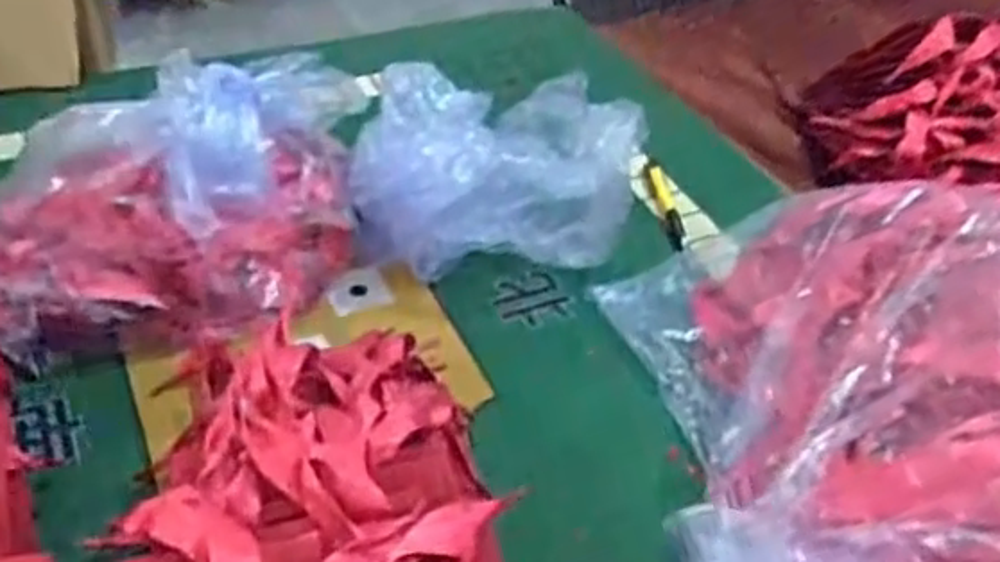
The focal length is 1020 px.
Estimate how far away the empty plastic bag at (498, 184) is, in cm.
76.9
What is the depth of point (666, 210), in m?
0.825
